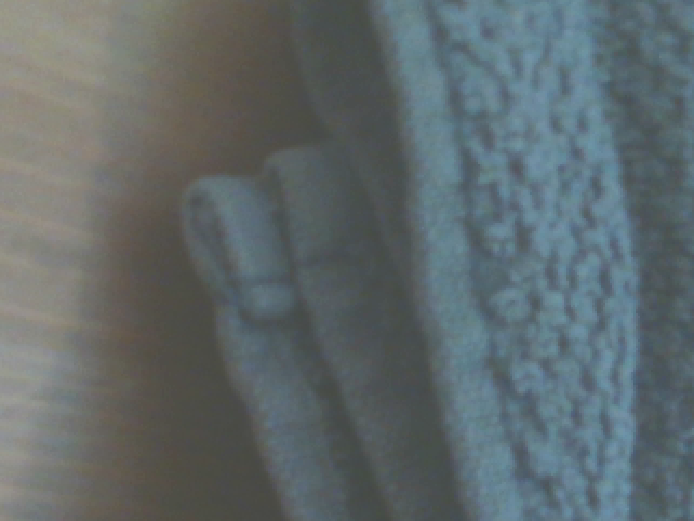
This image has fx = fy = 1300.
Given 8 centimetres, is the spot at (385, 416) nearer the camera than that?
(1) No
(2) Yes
1
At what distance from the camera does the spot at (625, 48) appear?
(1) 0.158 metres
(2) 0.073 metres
1
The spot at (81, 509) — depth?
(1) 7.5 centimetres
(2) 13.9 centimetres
2
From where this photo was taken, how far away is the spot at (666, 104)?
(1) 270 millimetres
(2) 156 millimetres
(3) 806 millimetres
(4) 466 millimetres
2
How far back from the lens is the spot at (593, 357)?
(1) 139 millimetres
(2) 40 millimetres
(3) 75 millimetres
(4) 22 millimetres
1
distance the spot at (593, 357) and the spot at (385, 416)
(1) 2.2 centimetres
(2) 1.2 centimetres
1
